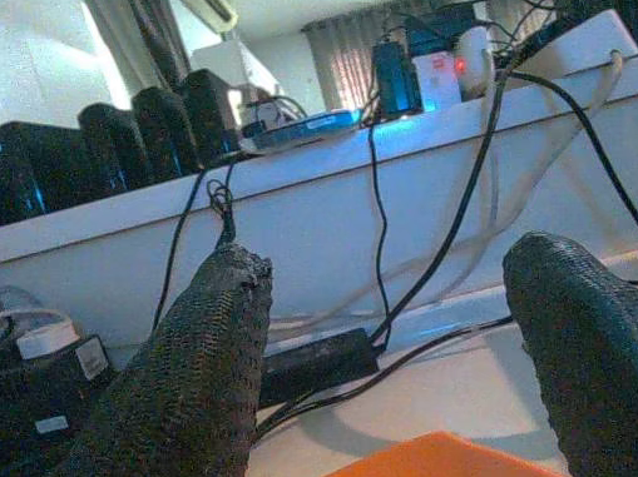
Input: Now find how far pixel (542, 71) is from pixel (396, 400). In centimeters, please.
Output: About 35.3 cm.
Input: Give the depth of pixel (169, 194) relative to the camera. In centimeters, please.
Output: The depth is 53.1 cm.
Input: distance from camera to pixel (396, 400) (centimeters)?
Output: Maybe 45.3 cm.
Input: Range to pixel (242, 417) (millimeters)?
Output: It's 80 mm away.
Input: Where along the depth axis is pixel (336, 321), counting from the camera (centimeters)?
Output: 54.7 cm, roughly.
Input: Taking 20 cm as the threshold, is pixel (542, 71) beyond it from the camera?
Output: yes
